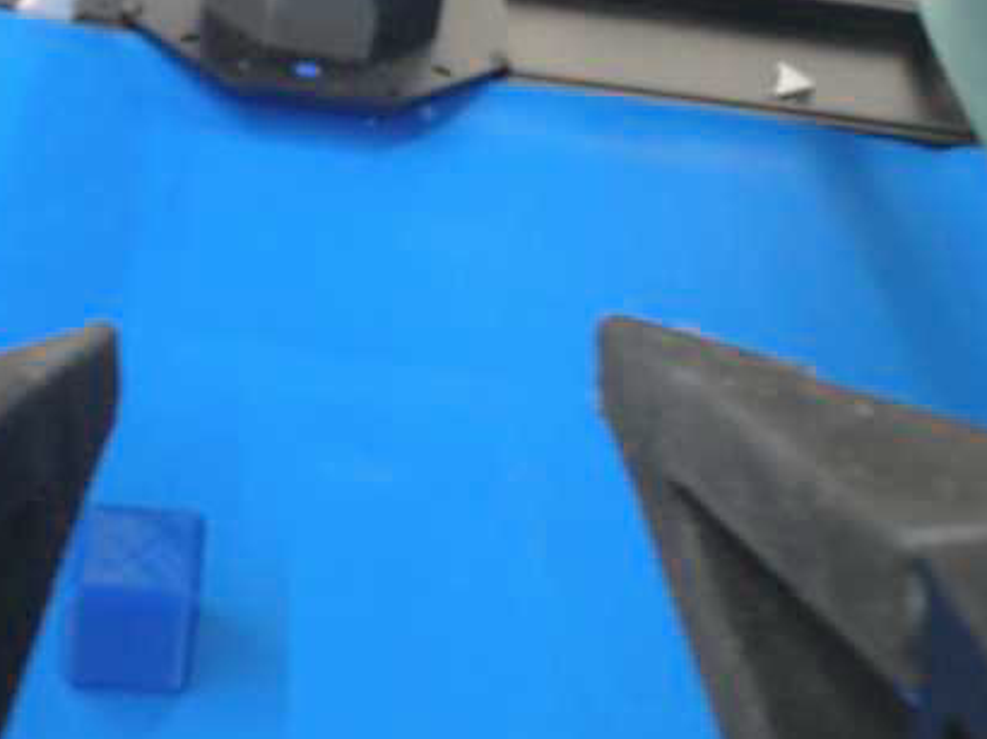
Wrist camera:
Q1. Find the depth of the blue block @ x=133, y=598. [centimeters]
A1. 46.5 centimeters.

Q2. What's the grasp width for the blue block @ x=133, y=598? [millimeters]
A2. 36 millimeters.

